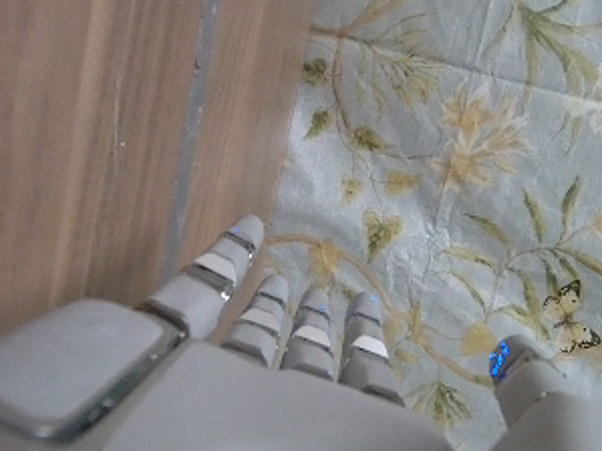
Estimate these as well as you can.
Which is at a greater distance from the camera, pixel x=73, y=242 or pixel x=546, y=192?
pixel x=546, y=192
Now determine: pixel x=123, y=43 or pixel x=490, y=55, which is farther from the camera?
pixel x=490, y=55
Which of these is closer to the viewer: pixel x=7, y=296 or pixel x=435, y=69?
pixel x=7, y=296
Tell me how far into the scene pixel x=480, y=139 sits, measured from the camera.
457 mm
